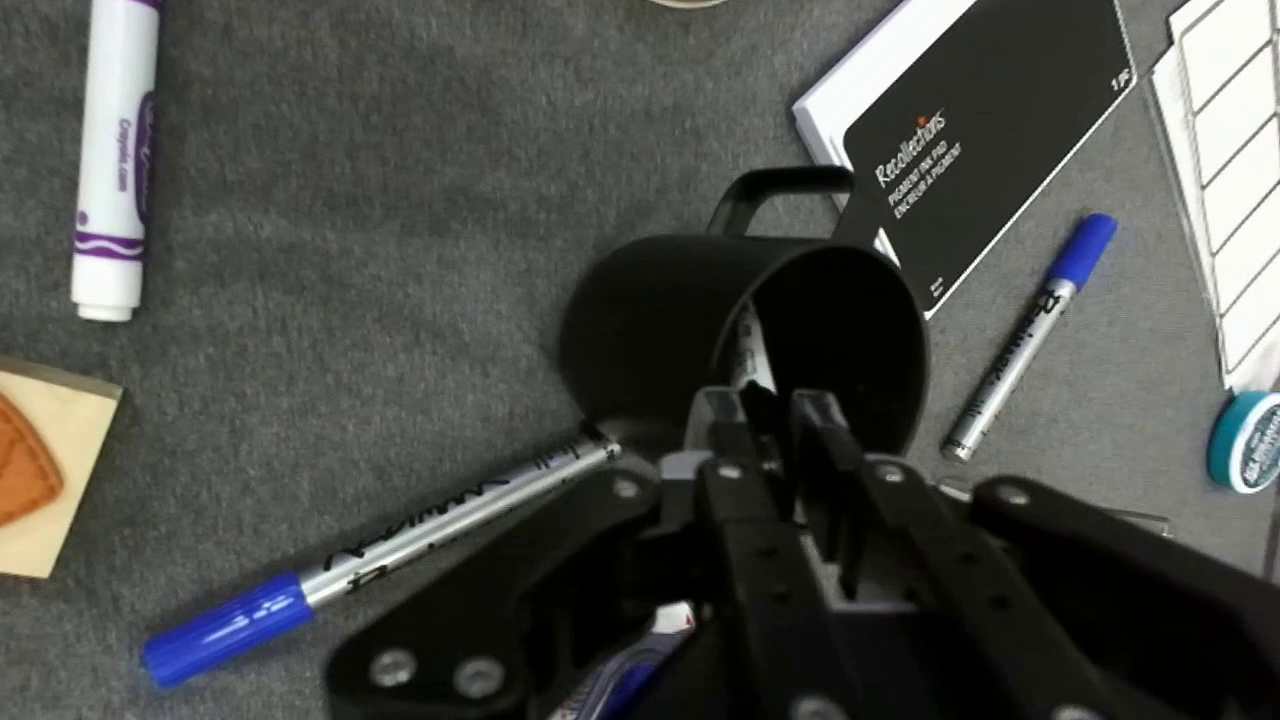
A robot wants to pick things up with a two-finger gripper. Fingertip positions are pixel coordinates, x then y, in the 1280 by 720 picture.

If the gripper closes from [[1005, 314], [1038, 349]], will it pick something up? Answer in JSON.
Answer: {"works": true}

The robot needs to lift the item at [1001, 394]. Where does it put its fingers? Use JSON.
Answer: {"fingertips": [[971, 354], [1012, 402]]}

